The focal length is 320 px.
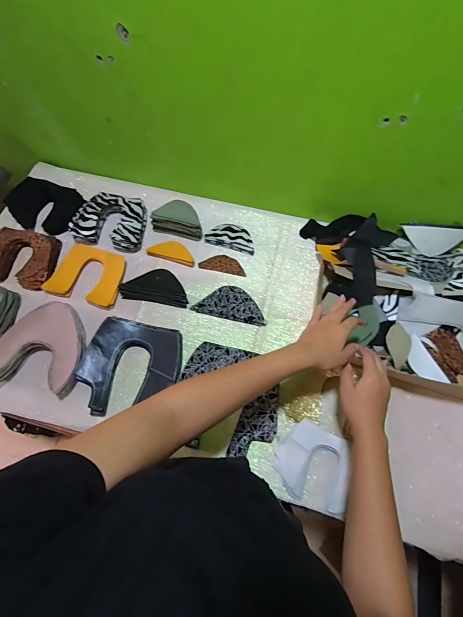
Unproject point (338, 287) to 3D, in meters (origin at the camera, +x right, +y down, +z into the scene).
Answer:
(0.217, -0.043, 0.639)

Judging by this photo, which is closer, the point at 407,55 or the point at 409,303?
the point at 407,55

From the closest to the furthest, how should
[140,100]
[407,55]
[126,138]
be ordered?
[407,55], [140,100], [126,138]

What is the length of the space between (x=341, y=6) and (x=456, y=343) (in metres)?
0.576

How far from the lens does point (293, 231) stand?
2.511ft

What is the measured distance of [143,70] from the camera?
1.873 ft

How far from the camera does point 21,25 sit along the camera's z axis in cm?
59.8

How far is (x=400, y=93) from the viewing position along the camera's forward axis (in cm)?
48.8

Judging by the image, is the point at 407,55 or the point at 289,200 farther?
the point at 289,200

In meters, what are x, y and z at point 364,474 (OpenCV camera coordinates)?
(0.172, 0.215, 0.409)

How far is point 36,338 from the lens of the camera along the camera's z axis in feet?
2.012

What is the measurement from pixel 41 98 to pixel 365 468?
985 mm

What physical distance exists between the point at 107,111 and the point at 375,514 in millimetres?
846

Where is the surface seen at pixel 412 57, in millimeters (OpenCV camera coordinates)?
(255, -354, 445)

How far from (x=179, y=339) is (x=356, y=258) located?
379mm

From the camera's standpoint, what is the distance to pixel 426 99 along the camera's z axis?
486 mm

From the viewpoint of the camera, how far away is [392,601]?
0.326m

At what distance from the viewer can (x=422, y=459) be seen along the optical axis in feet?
1.825

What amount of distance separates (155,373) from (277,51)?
590mm

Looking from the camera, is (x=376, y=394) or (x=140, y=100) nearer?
(x=376, y=394)

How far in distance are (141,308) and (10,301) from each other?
266 mm

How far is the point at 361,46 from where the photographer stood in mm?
453

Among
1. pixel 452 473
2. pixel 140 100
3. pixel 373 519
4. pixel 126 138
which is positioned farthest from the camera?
pixel 126 138
